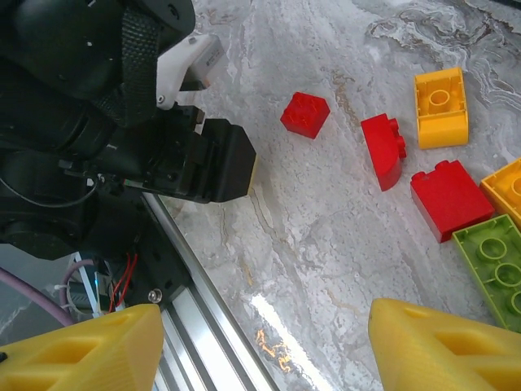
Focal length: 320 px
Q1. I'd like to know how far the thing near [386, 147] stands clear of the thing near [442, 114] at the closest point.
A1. 0.010 meters.

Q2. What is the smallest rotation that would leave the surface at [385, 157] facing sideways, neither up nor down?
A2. 88°.

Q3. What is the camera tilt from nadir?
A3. 34°.

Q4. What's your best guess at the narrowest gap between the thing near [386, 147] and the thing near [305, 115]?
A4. 0.046 meters.

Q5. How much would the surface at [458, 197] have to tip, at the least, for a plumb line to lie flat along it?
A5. 89°.

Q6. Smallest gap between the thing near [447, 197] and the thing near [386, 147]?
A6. 0.013 meters.

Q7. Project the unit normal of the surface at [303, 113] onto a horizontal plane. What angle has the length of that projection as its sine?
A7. 5°.

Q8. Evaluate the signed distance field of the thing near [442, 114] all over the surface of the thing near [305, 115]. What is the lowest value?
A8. 0.070 meters.

